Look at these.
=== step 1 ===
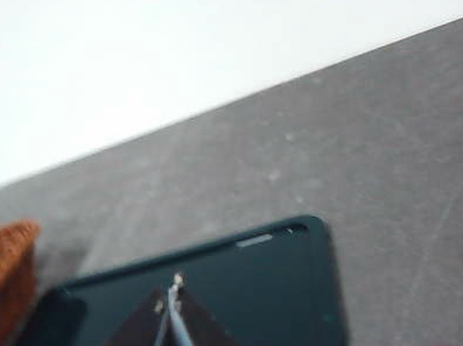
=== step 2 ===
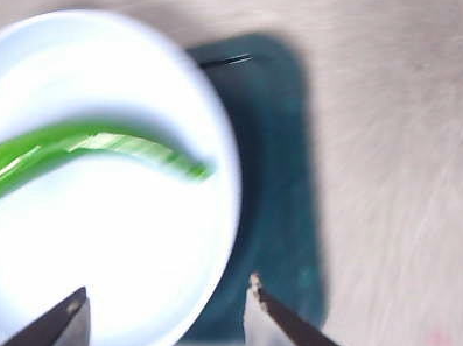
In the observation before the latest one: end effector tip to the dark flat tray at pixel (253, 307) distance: 23.7cm
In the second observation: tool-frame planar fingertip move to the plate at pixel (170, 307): right: 0.1cm, then down: 7.9cm
